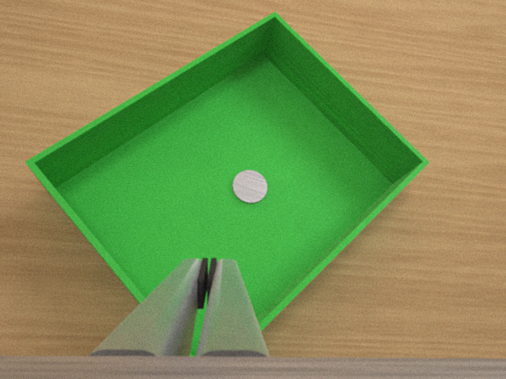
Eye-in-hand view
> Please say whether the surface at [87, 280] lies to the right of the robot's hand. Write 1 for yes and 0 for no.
0
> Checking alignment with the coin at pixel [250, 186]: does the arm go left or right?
right
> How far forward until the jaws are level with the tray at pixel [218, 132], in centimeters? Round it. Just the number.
18
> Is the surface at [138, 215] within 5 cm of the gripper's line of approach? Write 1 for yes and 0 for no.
0
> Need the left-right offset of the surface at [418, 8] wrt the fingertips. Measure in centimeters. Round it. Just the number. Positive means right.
+18
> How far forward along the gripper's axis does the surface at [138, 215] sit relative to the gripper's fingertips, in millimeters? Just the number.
132
